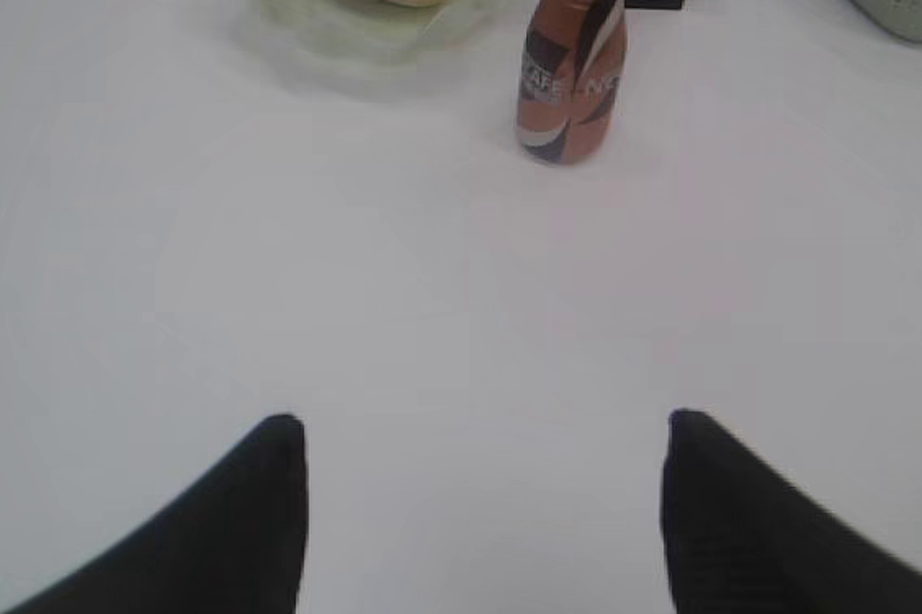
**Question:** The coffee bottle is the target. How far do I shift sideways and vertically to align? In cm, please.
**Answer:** Right by 5.1 cm, then up by 3.1 cm.

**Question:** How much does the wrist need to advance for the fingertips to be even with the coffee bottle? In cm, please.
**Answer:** 33.8 cm.

